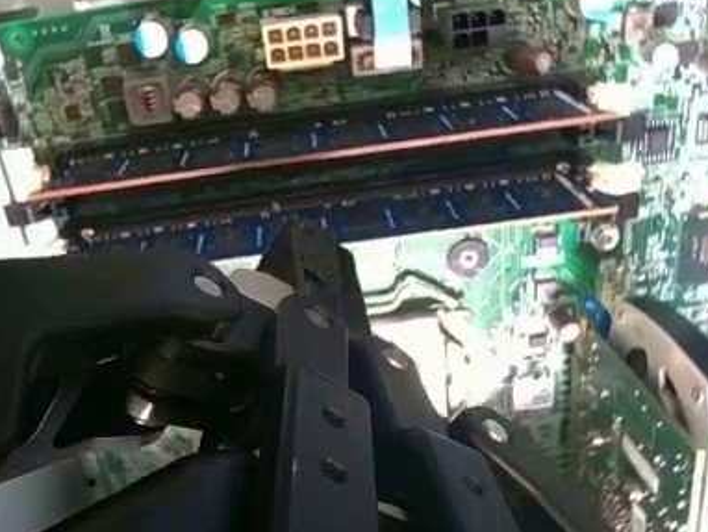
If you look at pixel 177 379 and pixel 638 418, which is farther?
pixel 638 418

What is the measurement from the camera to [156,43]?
17.3 centimetres

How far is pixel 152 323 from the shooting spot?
0.314 feet

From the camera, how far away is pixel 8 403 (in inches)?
2.67

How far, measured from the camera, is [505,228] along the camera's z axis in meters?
0.213

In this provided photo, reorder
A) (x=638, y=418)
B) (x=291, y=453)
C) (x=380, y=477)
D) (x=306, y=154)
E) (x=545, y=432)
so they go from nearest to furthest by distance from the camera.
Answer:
1. (x=291, y=453)
2. (x=380, y=477)
3. (x=306, y=154)
4. (x=638, y=418)
5. (x=545, y=432)

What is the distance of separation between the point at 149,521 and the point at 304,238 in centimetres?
8.5

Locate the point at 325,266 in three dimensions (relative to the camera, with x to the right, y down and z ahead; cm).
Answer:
(-0.6, 0.0, 14.1)

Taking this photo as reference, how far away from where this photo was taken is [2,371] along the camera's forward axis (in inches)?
2.79

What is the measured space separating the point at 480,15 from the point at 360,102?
0.036 m

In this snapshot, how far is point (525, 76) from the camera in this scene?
0.631ft

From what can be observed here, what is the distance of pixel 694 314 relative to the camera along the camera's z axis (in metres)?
0.231

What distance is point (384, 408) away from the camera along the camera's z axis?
0.356 feet

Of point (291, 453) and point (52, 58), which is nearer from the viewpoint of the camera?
point (291, 453)

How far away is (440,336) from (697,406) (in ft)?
0.245

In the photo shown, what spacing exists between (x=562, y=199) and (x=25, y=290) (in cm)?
13.3

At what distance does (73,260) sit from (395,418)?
0.050 meters

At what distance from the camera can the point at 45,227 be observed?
0.188 metres

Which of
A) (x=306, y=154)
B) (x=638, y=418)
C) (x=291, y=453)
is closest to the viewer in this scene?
(x=291, y=453)

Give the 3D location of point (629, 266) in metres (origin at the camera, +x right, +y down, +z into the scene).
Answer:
(0.080, 0.000, 0.222)

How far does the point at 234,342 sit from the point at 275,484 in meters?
0.036

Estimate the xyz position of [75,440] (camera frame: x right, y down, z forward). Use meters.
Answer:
(-0.038, 0.024, 0.095)

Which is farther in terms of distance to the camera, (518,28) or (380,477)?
(518,28)
